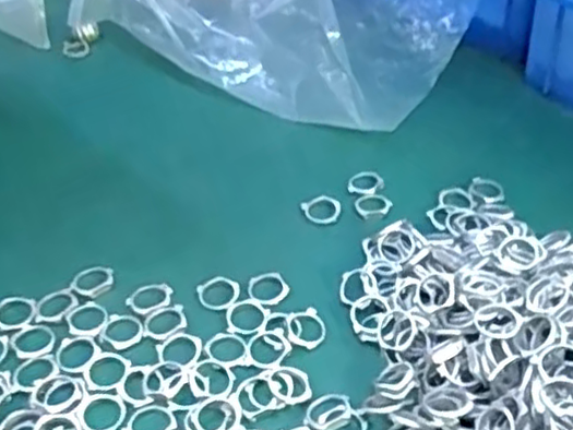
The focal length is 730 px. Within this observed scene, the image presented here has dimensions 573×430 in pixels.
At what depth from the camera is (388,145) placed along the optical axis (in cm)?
49.8

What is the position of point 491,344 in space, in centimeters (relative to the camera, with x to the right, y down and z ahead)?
(9.2, 5.8, 32.5)

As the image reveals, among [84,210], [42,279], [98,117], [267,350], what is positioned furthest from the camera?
[98,117]

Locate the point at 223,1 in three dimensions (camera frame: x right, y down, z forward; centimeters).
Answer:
(-4.9, -16.4, 56.8)

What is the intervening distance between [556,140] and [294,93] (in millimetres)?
185

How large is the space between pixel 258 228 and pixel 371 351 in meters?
0.115

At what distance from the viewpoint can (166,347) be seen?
374 mm

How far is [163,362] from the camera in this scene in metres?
0.364

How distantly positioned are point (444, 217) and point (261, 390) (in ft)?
0.524

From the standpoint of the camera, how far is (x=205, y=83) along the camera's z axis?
1.833 feet

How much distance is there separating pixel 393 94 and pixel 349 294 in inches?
7.98

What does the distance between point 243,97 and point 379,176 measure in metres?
0.130

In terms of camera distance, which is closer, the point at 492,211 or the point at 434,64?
the point at 492,211

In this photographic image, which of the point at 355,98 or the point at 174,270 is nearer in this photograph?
the point at 174,270

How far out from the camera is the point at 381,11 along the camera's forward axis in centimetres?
57.5

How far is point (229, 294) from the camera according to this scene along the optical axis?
40.3 centimetres

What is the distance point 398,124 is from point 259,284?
17.8 centimetres

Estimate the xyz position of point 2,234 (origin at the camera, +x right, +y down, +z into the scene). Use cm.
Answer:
(-16.9, 1.1, 44.7)

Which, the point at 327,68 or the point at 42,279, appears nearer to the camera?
the point at 42,279

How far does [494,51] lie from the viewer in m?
0.564

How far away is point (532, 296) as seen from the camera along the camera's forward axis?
1.117 ft

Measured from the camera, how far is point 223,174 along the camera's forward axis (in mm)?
488

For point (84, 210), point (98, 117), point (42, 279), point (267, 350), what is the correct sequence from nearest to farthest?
1. point (267, 350)
2. point (42, 279)
3. point (84, 210)
4. point (98, 117)
